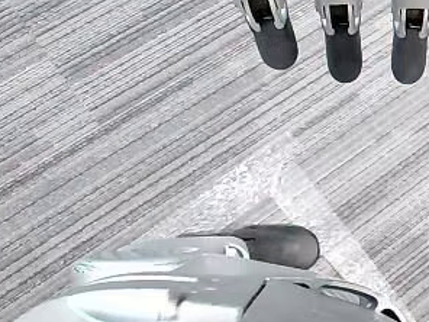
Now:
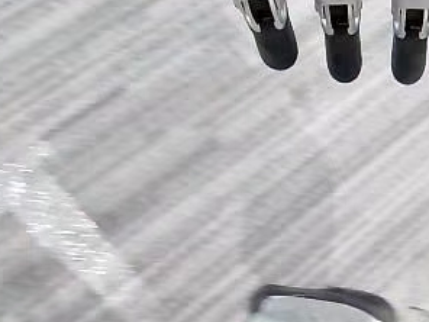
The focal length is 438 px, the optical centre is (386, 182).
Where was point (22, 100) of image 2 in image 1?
[276, 100]
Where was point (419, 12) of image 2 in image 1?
on the gripper
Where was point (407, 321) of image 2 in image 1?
out of view
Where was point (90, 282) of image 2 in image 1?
[334, 262]
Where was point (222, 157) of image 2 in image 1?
out of view
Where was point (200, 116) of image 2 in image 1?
[419, 122]
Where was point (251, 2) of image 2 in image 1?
on the gripper
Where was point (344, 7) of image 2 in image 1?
on the gripper
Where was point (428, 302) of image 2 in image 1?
out of view
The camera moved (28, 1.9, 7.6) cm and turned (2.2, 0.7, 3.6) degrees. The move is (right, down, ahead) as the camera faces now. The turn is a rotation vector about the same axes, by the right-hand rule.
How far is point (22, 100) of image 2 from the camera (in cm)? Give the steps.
In image 1: (276, 100)
Lens distortion: small
Corrected for the turn = (276, 100) rotated by (-2.2, -0.7, -3.6) degrees = (267, 124)
Parallax in x = 267 - 22 = 245 px
Pixels from centre = 267 - 386 = -119 px
Depth = (focal length * move right - pixels from centre * move ahead) / parallax = (438 * 28 - (-119) * 7.6) / 245 = (12264 - (-904.4)) / 245 = 13168.4 / 245 = 53.7 cm
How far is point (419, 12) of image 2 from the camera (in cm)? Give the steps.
In image 1: it moves with the camera, so can't triangulate
Depth by eye ~ 15.9 cm
